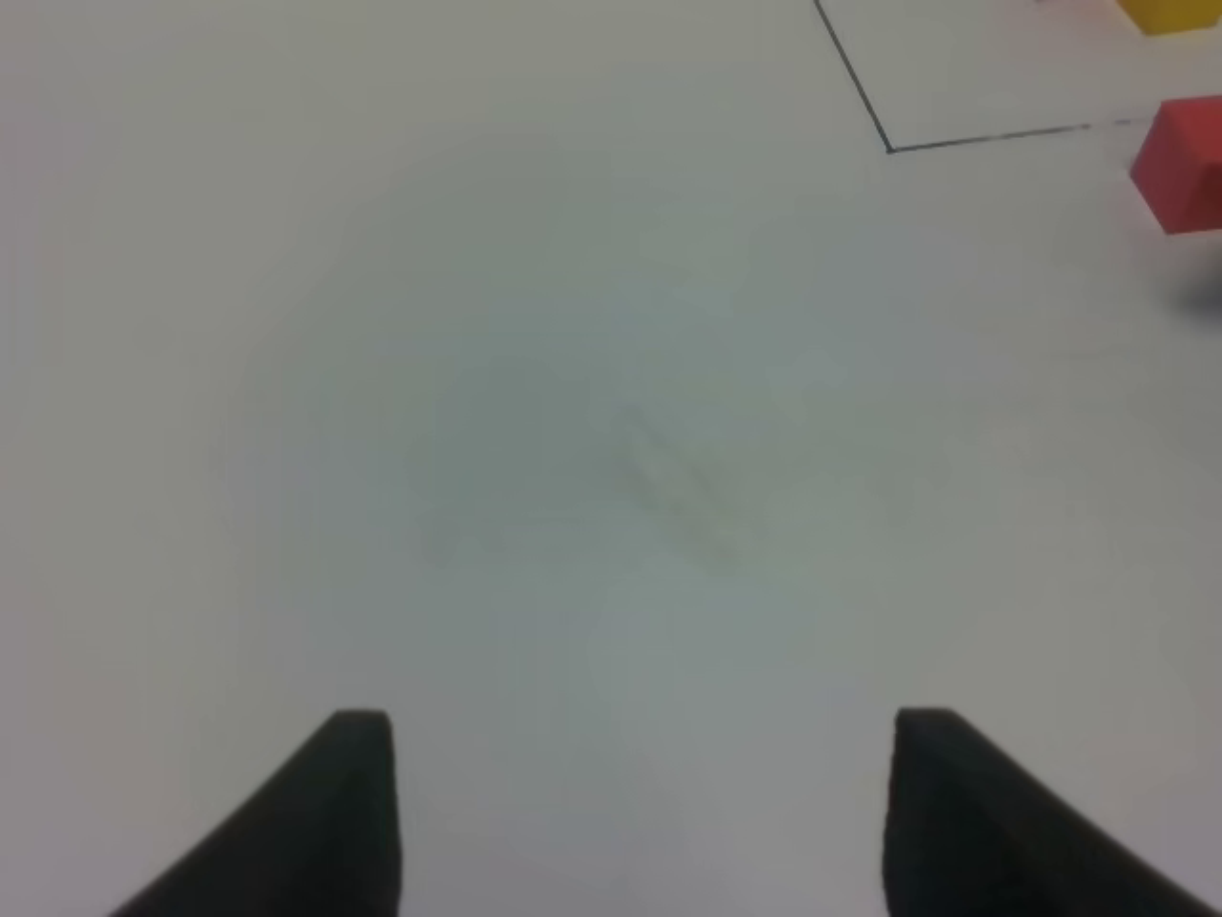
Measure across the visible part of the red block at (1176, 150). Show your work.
Actual size ≈ 5.5 cm
Opposite edges: (1176, 100), (1176, 234)
Size in the image = 234 − 100 = 134 px
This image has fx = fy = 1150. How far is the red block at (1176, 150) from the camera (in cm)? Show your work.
Depth = focal length × actual size ÷ size in the image = 1150 × 5.5 ÷ 134 = 47.2 cm
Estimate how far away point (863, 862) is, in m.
0.334
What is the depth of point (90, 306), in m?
0.450
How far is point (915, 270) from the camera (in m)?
0.484
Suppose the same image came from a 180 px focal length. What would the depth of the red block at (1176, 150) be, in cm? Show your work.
Depth = focal length × actual size ÷ size in the image = 180 × 5.5 ÷ 134 = 7.4 cm
